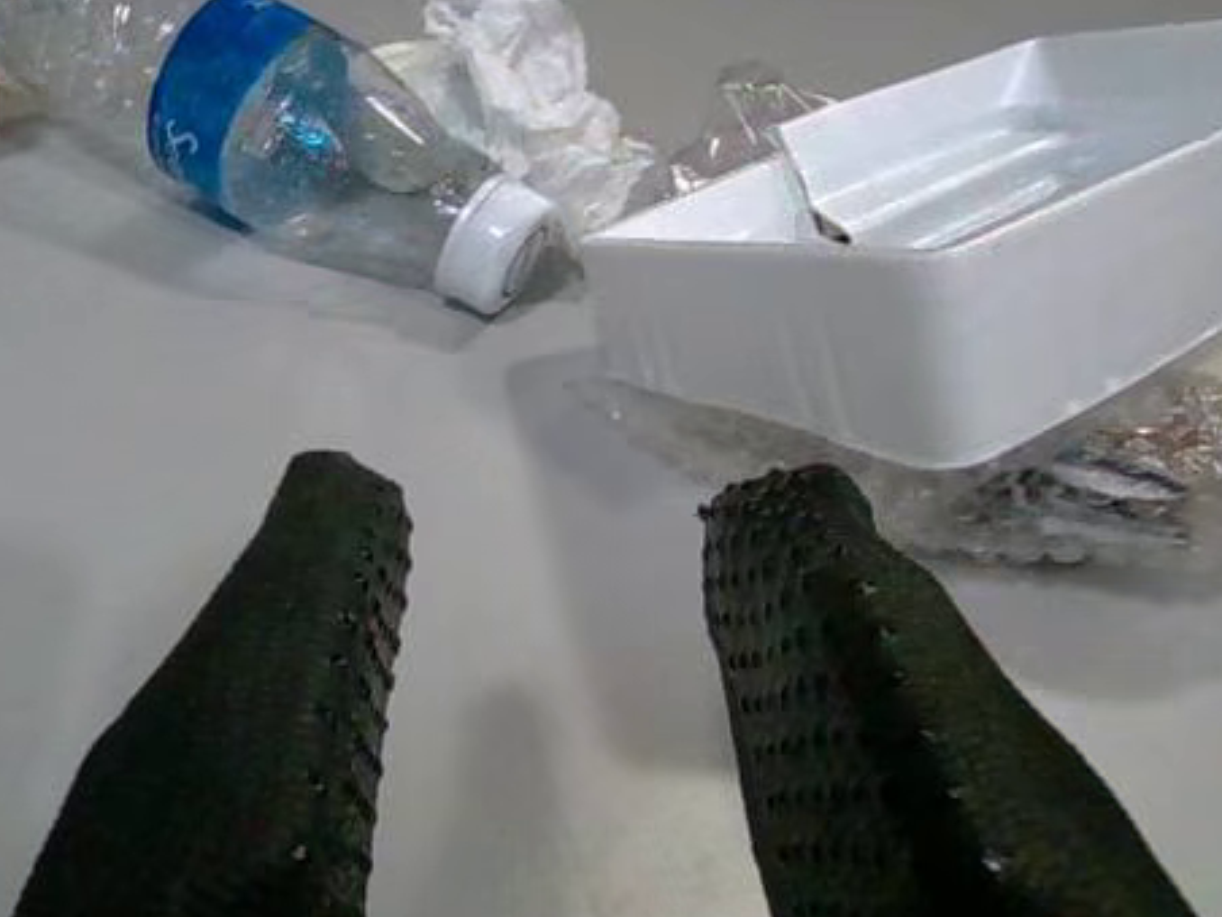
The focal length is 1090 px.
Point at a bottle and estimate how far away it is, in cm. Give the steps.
Location: (274, 117)
Edge pixels: (204, 196), (309, 20)
Size in the image = √((309 − 204)² + (196 − 20)²) = 205 px
Physical size ≈ 4.7 cm
Depth = focal length × physical size / size in the image = 1090 × 4.7 / 205 = 25.0 cm
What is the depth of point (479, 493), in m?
0.202
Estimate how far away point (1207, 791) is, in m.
0.164
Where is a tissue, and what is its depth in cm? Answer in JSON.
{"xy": [501, 66], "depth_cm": 24.5}
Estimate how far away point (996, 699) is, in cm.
6.7
